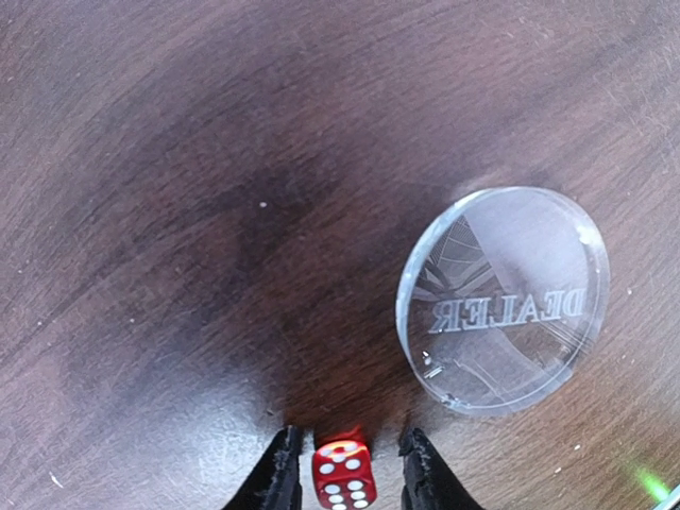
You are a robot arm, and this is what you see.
What's the camera's distance to pixel (67, 251) in mm? No need to be exact.
~78 millimetres

Pixel (258, 131) closer than 200 millimetres to the lens?
yes

What's the camera depth reading for pixel (601, 395) in mm? No need to be exact.
~101 millimetres

Given pixel (476, 474) and pixel (472, 70), return the one farther from the camera.
pixel (476, 474)

Which one is less deep in the scene, pixel (122, 118) or pixel (633, 316)?
pixel (122, 118)

How distant is pixel (122, 118) from pixel (633, 316) in mm? No need to be exact.
~166 millimetres

